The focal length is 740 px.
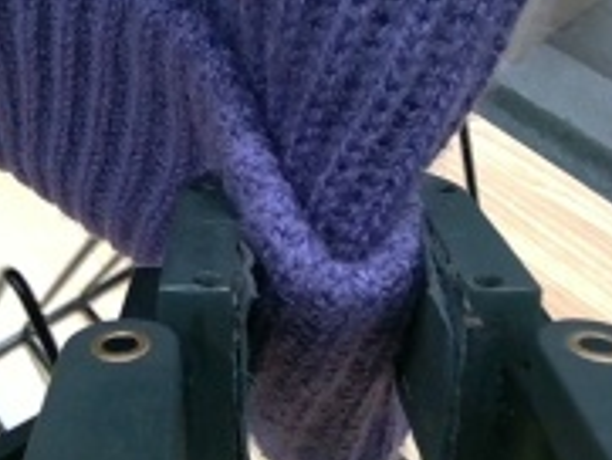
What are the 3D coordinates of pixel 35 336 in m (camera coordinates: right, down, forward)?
(-0.128, 0.050, 0.341)

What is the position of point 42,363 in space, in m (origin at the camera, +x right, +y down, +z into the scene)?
(-0.122, 0.061, 0.335)

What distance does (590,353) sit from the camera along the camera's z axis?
0.226 ft

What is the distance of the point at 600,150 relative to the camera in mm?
1399

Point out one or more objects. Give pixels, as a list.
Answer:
- stand [49,336]

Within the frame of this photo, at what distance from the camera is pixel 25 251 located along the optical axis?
0.372 m

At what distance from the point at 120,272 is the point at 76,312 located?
3.1cm

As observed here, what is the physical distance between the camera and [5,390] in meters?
0.324

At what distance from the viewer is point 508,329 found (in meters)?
0.076

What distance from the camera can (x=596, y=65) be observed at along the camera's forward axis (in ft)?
5.157

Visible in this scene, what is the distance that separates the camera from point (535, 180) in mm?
462

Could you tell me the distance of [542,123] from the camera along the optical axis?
56.13 inches
